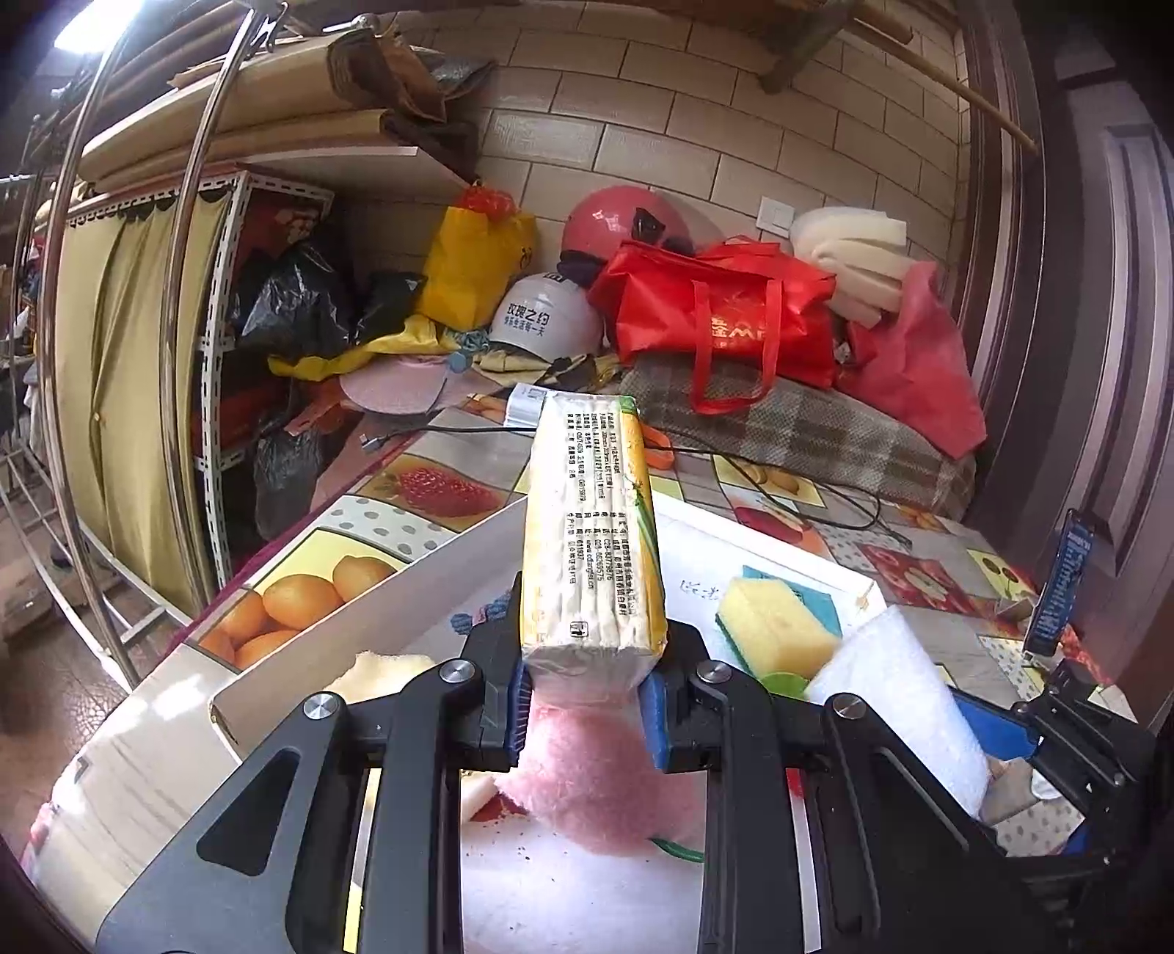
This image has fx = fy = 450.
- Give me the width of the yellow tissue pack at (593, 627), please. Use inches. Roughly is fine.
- 1 inch
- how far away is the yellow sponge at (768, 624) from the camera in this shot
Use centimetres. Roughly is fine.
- 20 centimetres
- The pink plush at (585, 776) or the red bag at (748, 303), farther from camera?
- The red bag
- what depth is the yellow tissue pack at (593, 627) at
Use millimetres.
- 78 millimetres
